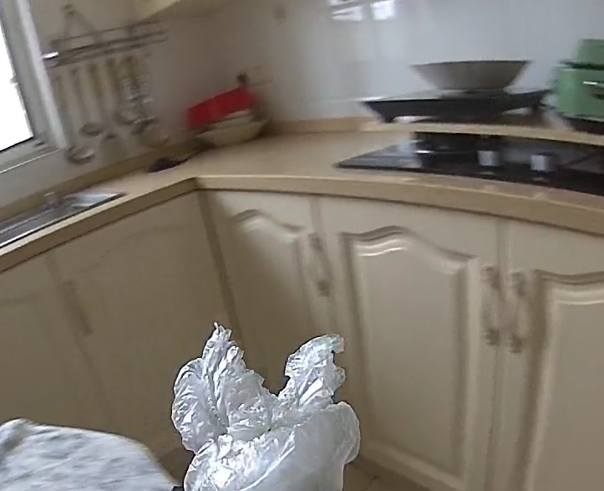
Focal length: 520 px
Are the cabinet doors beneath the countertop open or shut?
Shut
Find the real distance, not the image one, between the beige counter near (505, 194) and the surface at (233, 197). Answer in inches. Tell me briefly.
Estimated: 27.2 inches.
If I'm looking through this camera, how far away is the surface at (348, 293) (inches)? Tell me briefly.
Depth: 43.0 inches.
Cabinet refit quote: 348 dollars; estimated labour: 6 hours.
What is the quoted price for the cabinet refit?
348 dollars
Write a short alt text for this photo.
Kitchen corner with cream cabinets and hob
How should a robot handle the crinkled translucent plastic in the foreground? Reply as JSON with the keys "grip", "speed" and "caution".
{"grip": "gentle pinch on the gathered plastic", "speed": "slow", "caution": "thin plastic may tear or snag"}
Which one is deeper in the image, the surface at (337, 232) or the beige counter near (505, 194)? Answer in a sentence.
I think the surface at (337, 232).
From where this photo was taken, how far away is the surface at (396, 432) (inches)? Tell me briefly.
Estimated at 44.5 inches.
